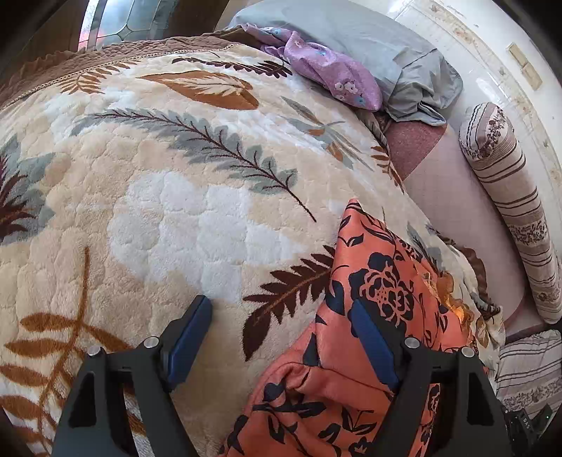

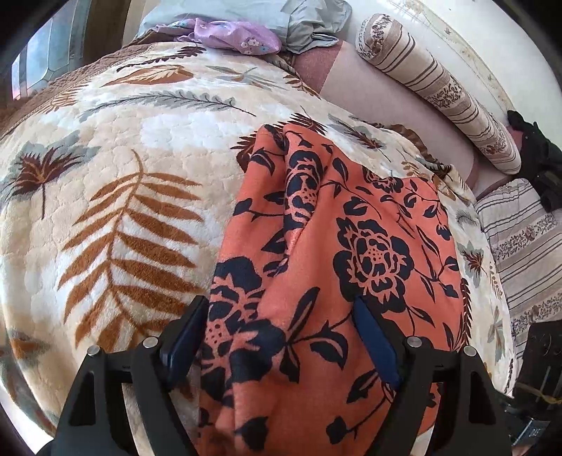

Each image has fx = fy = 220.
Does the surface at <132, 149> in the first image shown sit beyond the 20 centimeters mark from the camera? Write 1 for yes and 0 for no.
0
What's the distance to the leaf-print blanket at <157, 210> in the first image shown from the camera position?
12 centimeters.
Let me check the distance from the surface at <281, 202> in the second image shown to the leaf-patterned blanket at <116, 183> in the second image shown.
13 centimeters.
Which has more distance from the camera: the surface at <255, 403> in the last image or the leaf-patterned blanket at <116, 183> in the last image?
The leaf-patterned blanket at <116, 183> in the last image.
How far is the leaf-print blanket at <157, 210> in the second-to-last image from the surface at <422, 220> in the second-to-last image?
42 centimeters.
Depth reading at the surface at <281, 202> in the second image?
14 centimeters.
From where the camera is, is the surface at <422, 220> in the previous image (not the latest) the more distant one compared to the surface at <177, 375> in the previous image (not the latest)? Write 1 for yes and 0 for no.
1
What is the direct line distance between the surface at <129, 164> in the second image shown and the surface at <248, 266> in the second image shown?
14 centimeters.
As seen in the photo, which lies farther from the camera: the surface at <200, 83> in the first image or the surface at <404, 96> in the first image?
The surface at <404, 96> in the first image.
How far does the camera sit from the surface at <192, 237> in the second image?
13 centimeters.
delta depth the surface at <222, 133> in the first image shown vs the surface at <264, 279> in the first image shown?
4 centimeters.
